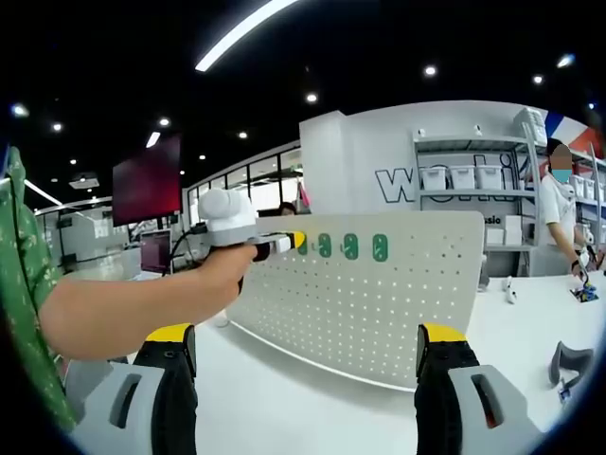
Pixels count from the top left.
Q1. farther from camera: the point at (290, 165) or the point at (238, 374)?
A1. point at (290, 165)

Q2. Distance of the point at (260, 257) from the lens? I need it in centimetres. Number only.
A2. 28.1

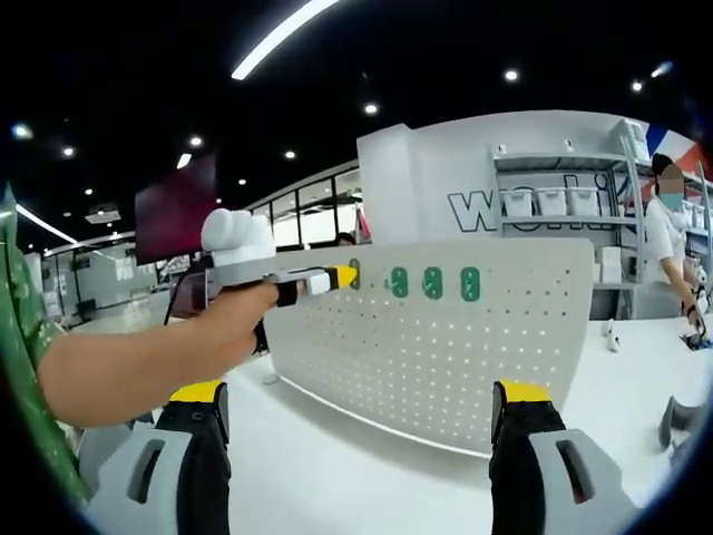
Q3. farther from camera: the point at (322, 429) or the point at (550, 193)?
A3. point at (550, 193)

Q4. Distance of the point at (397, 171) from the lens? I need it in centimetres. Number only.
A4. 255.7

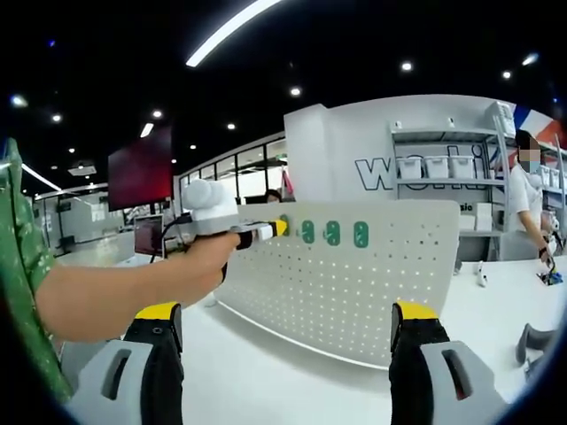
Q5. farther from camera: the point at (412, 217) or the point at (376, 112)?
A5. point at (376, 112)

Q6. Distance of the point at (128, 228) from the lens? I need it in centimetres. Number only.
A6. 367.6

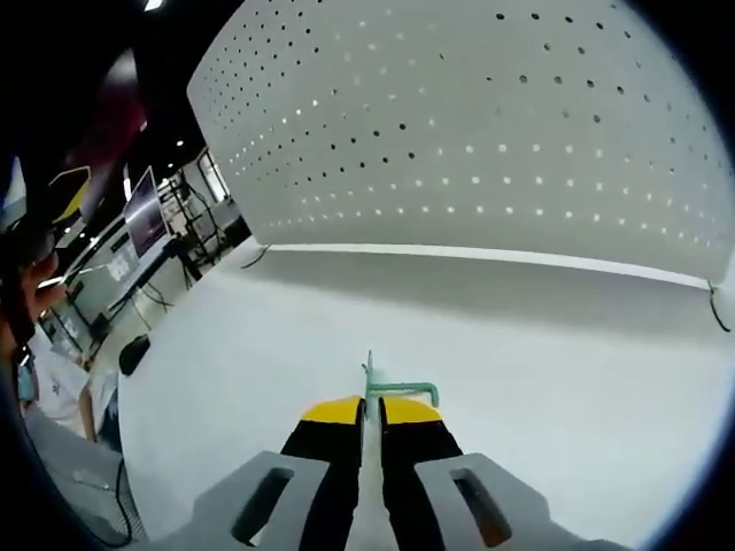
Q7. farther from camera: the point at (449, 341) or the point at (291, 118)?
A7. point at (291, 118)

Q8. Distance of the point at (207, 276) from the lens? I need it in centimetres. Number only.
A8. 46.3

